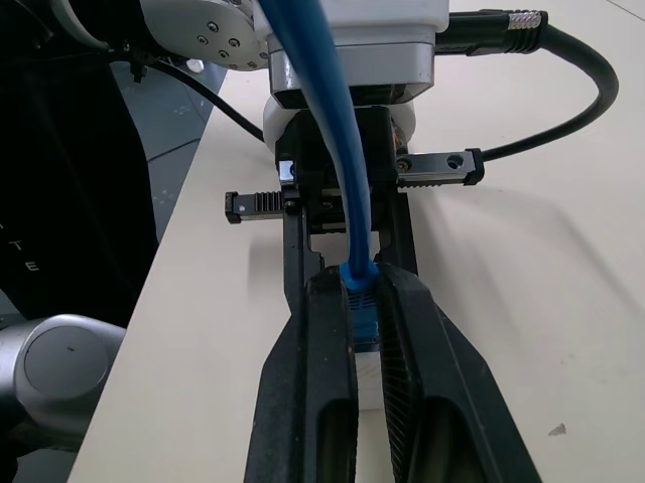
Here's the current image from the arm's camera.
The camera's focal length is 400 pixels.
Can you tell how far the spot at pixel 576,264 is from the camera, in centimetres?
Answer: That's 18.1 cm.
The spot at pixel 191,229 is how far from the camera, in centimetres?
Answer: The camera is 21.7 cm from the spot at pixel 191,229.
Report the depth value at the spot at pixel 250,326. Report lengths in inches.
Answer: The depth is 6.7 in.
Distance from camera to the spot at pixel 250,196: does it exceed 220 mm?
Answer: no
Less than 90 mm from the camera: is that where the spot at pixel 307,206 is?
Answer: no
